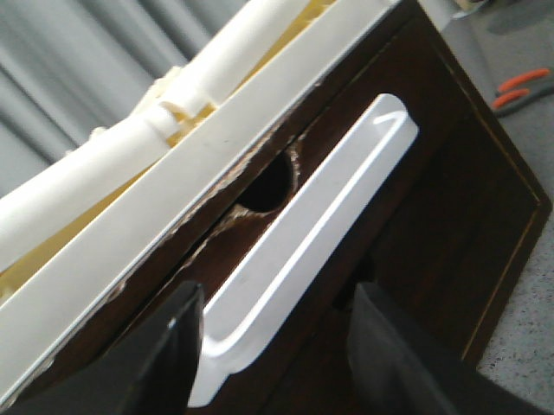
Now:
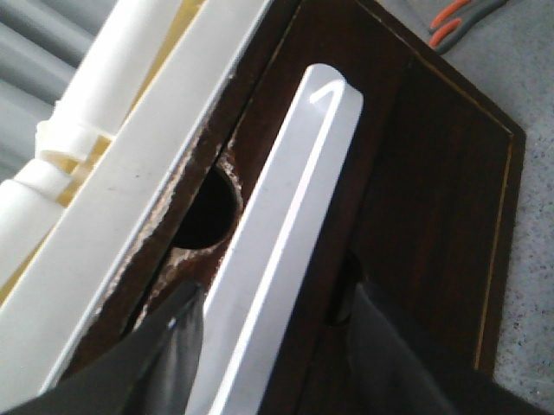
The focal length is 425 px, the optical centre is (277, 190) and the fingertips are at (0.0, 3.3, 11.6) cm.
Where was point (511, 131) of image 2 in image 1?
[539, 200]
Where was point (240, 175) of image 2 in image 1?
[301, 164]
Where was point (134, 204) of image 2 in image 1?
[218, 161]
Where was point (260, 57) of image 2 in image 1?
[344, 76]
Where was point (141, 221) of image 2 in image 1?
[220, 176]
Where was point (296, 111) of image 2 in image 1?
[359, 127]
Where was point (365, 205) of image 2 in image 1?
[392, 221]
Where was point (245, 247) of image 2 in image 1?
[290, 221]
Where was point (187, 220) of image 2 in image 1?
[252, 187]
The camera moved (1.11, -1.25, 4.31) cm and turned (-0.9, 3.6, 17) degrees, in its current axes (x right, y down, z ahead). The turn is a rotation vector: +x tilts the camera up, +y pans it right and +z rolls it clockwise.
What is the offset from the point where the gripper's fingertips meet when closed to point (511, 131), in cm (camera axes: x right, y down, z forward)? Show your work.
In image 1: (539, 200)
Lens distortion: small
Without the rotation = (539, 200) rotated by (0.9, -3.6, -17) degrees = (495, 123)
Shift in x = 495 - 511 = -16 px
Pixels from centre = 495 - 277 = 218 px
Depth = (focal length * move right - pixels from centre * move ahead) / shift = (425 * 1.11 - 218 * 4.31) / (-16) = (471.75 - 939.58) / (-16) = -467.83 / (-16) = 29.2 cm
Right of the camera ~ 15.8 cm
Down from the camera ~ -4.0 cm
From the fingertips = (right, down, depth) - fingertips = (15.8, -4.0, 29.2) - (0.0, 3.3, 11.6) = (15.8, -7.3, 17.6) cm
If I closed now, would that point be between the fingertips? no
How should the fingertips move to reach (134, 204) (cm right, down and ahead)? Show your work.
In image 1: (218, 161)
Lens distortion: small
Without the rotation = (218, 161) rotated by (0.9, -3.6, -17) degrees = (184, 177)
Shift in x = 184 - 134 = 50 px
Pixels from centre = 184 - 277 = -93 px
Depth = (focal length * move right - pixels from centre * move ahead) / shift = (425 * 1.11 - (-93) * 4.31) / 50 = (471.75 - (-400.83)) / 50 = 872.58 / 50 = 17.5 cm
Right of the camera = (x - centre x) * depth / focal length = (134 - 277) * 17.5 / 425 = -5.9 cm
Down from the camera = (y - centre y) * depth / focal length = (204 - 190) * 17.5 / 425 = 0.6 cm
From the fingertips = (right, down, depth) - fingertips = (-5.9, 0.6, 17.5) - (0.0, 3.3, 11.6) = (-5.9, -2.7, 5.9) cm
If I closed now, would that point be between the fingertips? no
